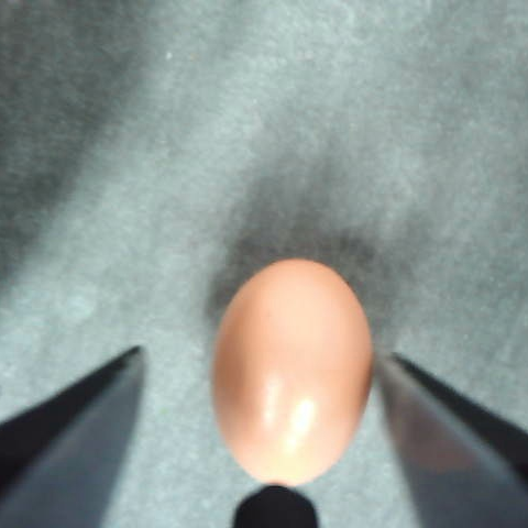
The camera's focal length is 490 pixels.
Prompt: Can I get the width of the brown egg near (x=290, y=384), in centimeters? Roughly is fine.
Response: Approx. 4 cm.

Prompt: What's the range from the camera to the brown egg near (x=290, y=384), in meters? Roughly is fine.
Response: Approx. 0.12 m.

